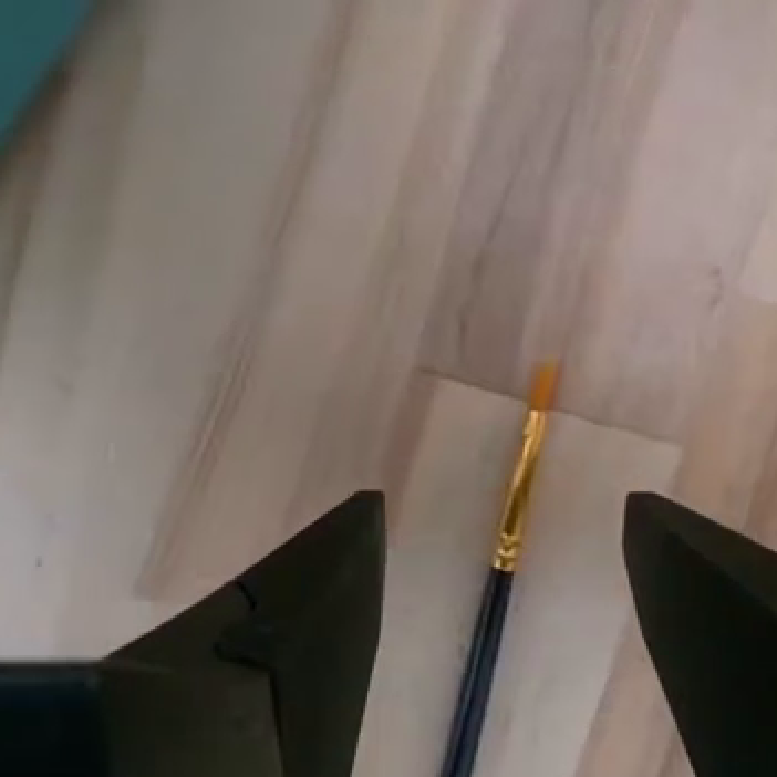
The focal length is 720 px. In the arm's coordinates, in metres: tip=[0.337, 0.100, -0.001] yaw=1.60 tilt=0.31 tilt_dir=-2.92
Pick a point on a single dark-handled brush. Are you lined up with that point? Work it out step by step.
Single dark-handled brush: pixel (501, 581)
Where the gripper would land: (509, 522)
Gap right in the picture ≈ -0.001 m
Gap up in the picture ≈ -0.010 m
Picture right, in the arm's axes = (cos(yaw), sin(yaw)) = (cos(1.60), sin(1.60)) = (-0.029, 1.000)
Picture up, in the arm's axes = (-sin(yaw), cos(yaw)) = (-1.000, -0.029)
Move = gap right × picture right + gap up × picture up = -0.001 × (-0.029, 1.000) + (-0.010) × (-1.000, -0.029) = (0.010, -0.001) m
New position = tip + move = (0.337, 0.100) + (0.010, -0.001) = (0.347, 0.099) m
Distance to move = √(0.010² + (-0.001)²) = 0.010 m
Lined up (within 0.02 m)? 0.010 < 0.02, so yes
